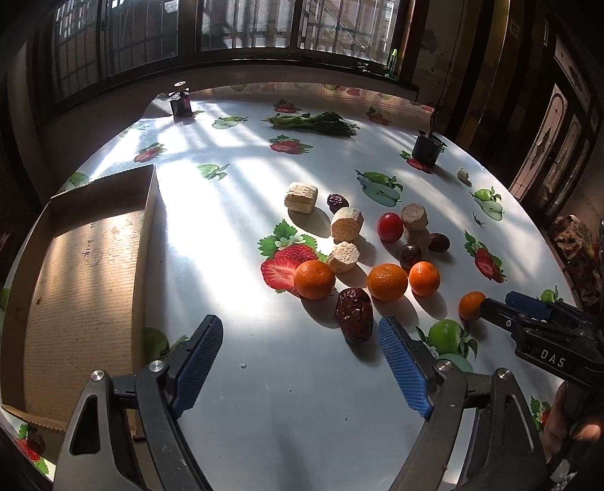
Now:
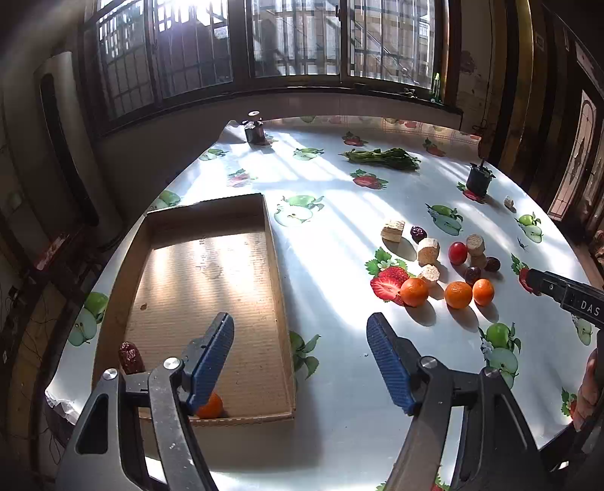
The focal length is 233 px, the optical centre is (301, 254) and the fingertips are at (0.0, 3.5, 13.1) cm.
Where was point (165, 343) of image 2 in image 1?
[49, 341]
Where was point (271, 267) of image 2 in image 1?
[140, 250]
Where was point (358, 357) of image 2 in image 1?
[233, 368]
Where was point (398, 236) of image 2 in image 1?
[306, 205]
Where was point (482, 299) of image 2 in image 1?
[423, 288]
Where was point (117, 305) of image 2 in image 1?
[17, 301]
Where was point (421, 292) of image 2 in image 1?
[322, 280]
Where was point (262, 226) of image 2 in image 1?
[145, 203]
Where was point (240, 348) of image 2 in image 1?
[106, 348]
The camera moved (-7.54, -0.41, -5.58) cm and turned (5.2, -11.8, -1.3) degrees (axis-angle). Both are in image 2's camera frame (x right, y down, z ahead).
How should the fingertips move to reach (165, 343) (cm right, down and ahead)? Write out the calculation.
Same point in image 1: (49, 341)
Lens distortion: too large to triangulate
Estimated depth ≈ 20.7 cm
Right of the camera ≈ -14.7 cm
Down from the camera ≈ 9.7 cm
From the fingertips = (right, down, depth) - fingertips = (-14.7, 9.7, 20.7) - (0.0, 3.5, 13.1) = (-14.7, 6.2, 7.6) cm
Between the fingers? no
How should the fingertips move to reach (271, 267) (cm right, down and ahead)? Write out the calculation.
Same point in image 1: (140, 250)
Lens distortion: too large to triangulate
Estimated depth ≈ 26.6 cm
Right of the camera = (x - centre x) × depth / focal length = (271 - 301) × 26.6 / 233 = -3.4 cm
Down from the camera = (y - centre y) × depth / focal length = (267 - 254) × 26.6 / 233 = 1.5 cm
From the fingertips = (right, down, depth) - fingertips = (-3.4, 1.5, 26.6) - (0.0, 3.5, 13.1) = (-3.4, -2.0, 13.5) cm
Between the fingers? no
